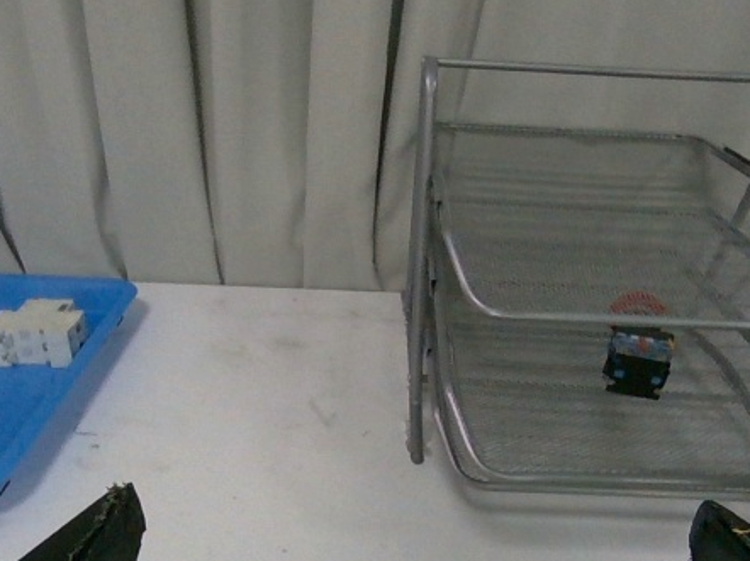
What lateral correction lines the TCP up with the rack at [433, 275]? Answer in inches.
Right 2.2 in.

Forward distance along the approach axis, fingertips to the rack at [433, 275]? Answer in inches.
~14.3 in.

